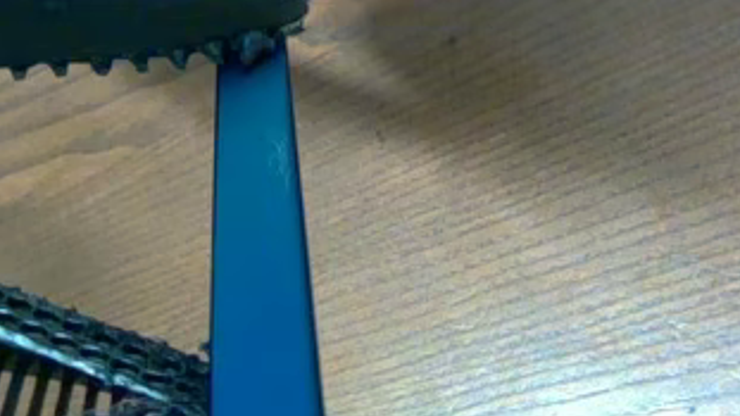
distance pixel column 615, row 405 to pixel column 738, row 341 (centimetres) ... 3.7
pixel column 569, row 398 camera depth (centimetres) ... 23.9
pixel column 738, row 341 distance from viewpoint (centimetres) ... 22.7
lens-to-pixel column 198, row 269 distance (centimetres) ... 28.4
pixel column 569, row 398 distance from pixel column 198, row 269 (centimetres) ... 13.5
